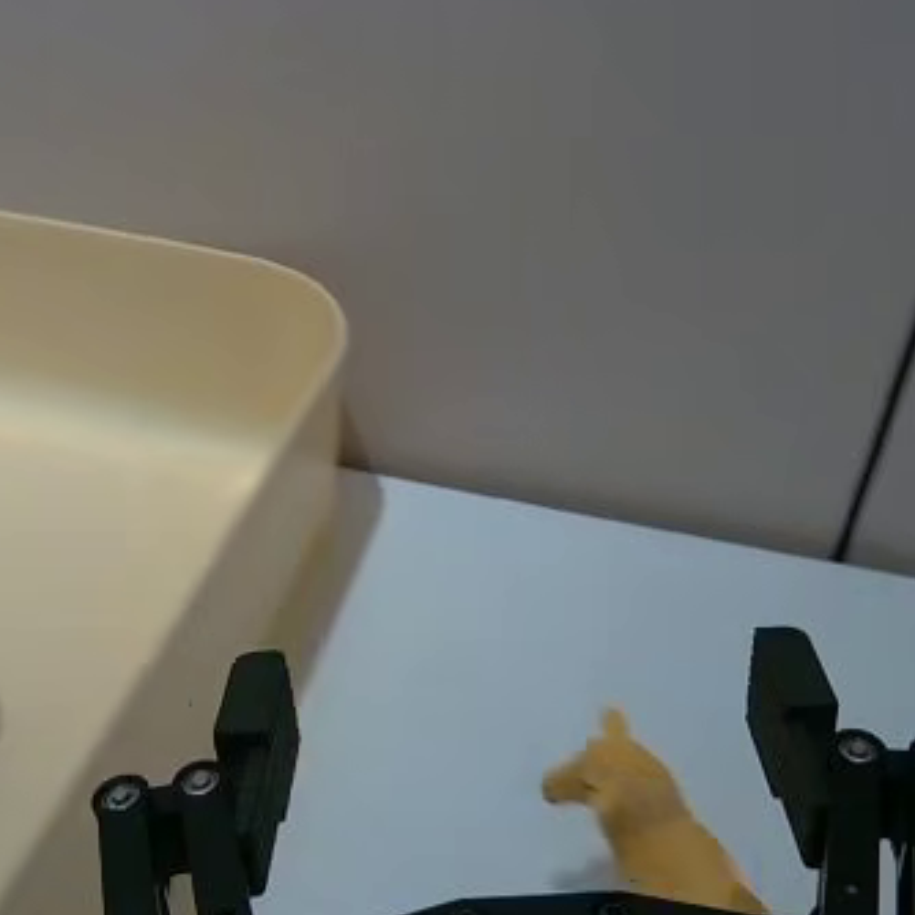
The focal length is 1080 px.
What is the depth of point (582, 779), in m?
0.234
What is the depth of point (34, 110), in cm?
34.1
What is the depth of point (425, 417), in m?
0.380
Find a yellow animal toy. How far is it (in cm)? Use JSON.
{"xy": [656, 828], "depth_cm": 22.8}
